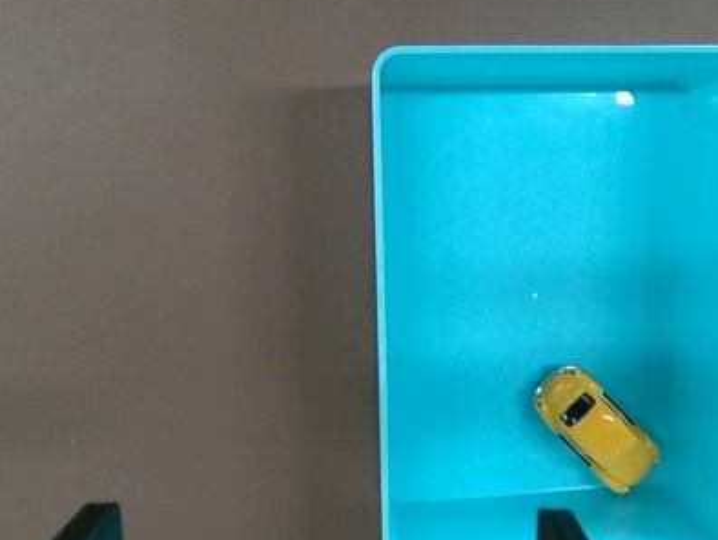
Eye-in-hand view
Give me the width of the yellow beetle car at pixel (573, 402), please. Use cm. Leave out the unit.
4.5
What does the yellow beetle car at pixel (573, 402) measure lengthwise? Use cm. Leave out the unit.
10.0
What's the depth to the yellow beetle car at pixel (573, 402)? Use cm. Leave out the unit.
49.1
